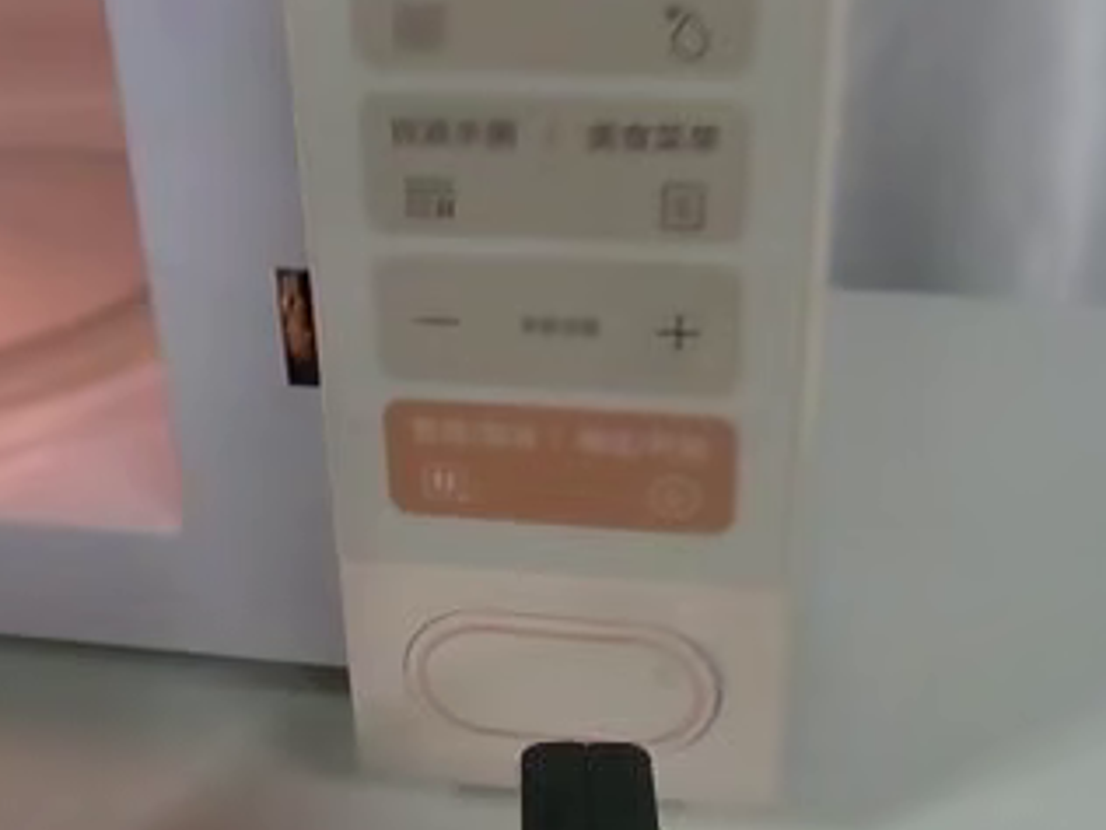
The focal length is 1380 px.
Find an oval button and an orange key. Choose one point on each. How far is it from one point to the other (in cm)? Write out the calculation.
Oval button: pixel (568, 677), depth ≈ 25.1 cm
Orange key: pixel (561, 474), depth ≈ 23.1 cm
Difference in the image plane ≈ 4.0 cm
Depth difference = 25.1 - 23.1 = 2.0 cm
Distance = sqrt(difference in the image plane^2 + depth difference^2) = sqrt(4.0^2 + 2.0^2) = 4.5 cm
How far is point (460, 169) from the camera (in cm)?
21.0
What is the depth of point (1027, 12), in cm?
52.1
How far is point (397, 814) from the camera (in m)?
0.278
